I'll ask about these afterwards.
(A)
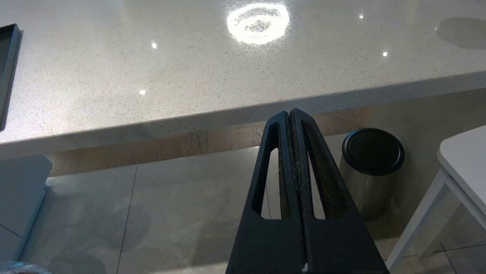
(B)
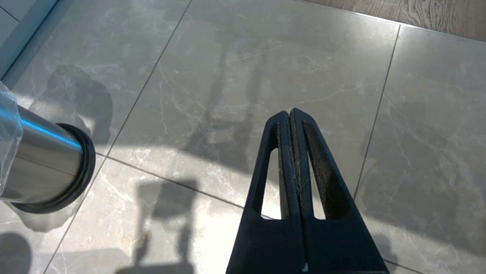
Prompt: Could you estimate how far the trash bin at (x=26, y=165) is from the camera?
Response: 619 mm

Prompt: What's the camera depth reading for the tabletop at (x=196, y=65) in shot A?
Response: 549 mm

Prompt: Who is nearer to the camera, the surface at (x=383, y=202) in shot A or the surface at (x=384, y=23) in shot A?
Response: the surface at (x=384, y=23) in shot A

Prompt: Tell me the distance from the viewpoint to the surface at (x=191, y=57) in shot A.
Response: 567 mm

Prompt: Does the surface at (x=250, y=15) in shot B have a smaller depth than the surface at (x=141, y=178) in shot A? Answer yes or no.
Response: yes

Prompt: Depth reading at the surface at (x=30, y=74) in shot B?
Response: 892 mm

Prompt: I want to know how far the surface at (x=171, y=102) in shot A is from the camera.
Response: 492 mm

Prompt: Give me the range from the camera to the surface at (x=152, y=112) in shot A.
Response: 483 mm

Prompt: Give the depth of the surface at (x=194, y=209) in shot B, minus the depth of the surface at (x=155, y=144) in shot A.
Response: -829 mm

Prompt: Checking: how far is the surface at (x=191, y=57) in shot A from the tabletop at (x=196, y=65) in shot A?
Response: 28 mm

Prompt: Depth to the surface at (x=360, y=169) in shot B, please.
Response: 674 mm

